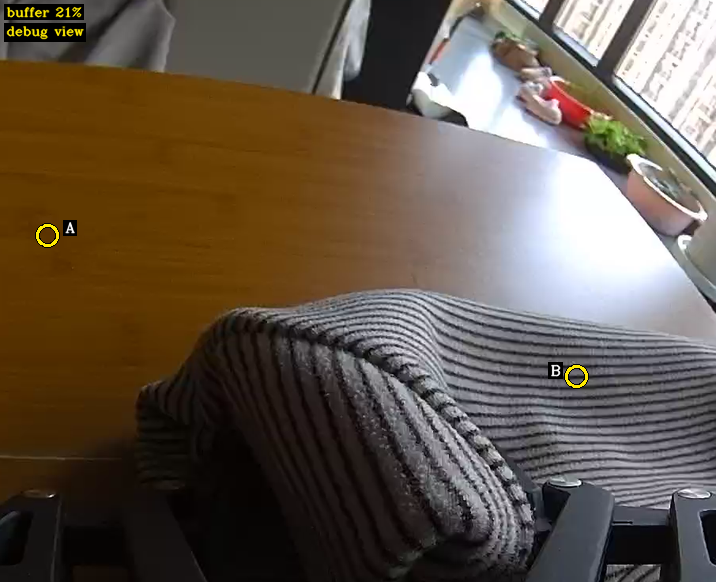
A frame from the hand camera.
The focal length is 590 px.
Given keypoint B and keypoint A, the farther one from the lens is keypoint A.
